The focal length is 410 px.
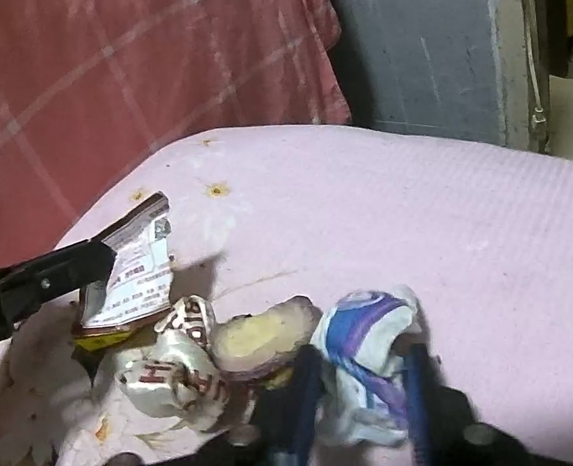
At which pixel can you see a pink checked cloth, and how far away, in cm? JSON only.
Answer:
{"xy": [103, 38], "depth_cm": 29.5}

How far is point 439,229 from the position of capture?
0.157 meters

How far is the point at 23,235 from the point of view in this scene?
0.290m

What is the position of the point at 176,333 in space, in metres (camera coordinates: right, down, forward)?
(-0.039, 0.034, 0.134)

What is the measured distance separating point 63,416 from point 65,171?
0.715ft

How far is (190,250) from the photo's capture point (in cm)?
21.2

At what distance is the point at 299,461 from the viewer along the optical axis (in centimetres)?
7.4

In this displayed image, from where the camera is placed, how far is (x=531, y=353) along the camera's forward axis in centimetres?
10.3

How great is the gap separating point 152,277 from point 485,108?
54.3cm

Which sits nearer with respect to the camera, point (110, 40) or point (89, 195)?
point (110, 40)

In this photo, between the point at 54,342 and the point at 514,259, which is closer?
the point at 514,259

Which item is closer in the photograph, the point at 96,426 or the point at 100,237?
the point at 96,426

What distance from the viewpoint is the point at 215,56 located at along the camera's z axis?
38.5cm

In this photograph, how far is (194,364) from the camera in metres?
0.127

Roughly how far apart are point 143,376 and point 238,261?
8.6 cm

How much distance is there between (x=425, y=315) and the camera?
0.433 ft

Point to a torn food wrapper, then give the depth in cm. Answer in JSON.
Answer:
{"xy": [139, 267], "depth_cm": 17.4}

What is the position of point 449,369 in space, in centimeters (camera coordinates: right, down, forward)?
(5.0, 4.3, 11.4)

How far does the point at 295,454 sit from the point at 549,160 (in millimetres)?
176

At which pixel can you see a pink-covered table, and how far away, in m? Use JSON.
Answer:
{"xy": [564, 267], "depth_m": 0.117}
